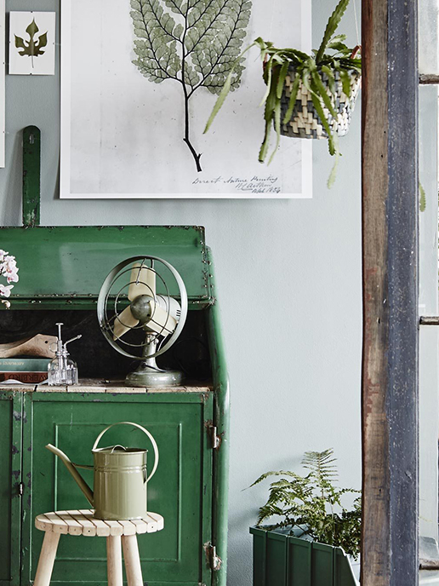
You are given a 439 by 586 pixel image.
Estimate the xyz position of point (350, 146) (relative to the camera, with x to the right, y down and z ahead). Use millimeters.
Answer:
(458, -514, 3511)

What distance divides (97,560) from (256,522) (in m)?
0.70

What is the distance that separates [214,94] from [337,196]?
1.82 ft

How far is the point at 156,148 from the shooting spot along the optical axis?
134 inches

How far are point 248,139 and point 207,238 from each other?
37 cm

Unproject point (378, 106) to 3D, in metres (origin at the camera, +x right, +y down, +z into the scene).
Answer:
(0.31, -0.37, 1.98)

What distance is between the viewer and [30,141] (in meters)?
3.37

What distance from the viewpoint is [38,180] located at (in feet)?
11.1

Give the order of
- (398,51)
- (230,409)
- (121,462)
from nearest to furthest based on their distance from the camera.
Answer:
(398,51)
(121,462)
(230,409)

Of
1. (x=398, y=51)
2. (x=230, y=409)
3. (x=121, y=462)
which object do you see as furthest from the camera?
(x=230, y=409)

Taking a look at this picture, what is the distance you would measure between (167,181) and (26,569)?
4.35ft

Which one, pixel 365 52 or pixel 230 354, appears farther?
pixel 230 354

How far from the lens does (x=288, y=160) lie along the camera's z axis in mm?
3451

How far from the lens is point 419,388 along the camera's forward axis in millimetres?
2016

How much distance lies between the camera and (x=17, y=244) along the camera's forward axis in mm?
3244

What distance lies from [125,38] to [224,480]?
4.96 ft

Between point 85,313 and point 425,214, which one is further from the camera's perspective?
point 85,313

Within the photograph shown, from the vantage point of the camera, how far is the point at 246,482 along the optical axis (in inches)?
138

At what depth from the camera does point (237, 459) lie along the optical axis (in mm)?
3512

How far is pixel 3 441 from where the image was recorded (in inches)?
117

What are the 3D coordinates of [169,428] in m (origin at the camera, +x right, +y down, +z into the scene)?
(-0.15, 0.40, 3.00)

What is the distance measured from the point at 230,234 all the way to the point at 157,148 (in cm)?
39
